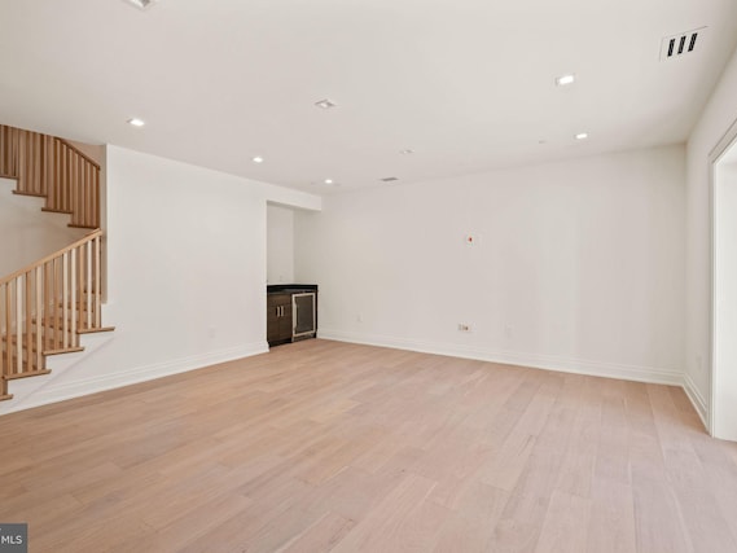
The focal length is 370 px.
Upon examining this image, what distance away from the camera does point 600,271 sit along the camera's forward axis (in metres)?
4.68

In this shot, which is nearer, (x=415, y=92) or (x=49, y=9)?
(x=49, y=9)

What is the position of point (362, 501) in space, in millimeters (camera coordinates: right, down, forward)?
(-40, 1255, 2073)

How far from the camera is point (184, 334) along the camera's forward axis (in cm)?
476

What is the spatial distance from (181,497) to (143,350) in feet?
9.24

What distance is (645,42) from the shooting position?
2.34m

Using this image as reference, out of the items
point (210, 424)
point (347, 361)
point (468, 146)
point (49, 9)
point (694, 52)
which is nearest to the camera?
point (49, 9)

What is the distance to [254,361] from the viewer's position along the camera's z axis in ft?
17.1

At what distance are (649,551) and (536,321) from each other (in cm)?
349

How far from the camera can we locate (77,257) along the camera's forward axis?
13.7 ft

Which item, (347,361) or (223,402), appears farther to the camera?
(347,361)

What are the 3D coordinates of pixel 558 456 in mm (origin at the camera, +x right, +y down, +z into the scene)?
(1319, 1253, 2653)

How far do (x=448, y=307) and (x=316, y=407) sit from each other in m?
2.93

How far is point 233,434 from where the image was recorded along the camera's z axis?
9.46ft

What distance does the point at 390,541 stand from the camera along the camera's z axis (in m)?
1.76

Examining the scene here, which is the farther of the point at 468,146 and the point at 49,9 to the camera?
the point at 468,146

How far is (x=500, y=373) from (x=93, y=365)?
185 inches

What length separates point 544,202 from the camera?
5021 mm

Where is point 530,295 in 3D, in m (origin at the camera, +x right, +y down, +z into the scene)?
(2.16, 0.26, 5.10)

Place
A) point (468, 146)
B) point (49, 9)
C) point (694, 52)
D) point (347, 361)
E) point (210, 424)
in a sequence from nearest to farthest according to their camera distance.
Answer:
point (49, 9)
point (694, 52)
point (210, 424)
point (468, 146)
point (347, 361)

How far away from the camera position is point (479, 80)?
9.13 feet

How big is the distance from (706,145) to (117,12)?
14.6 ft

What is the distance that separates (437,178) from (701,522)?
4.74 m
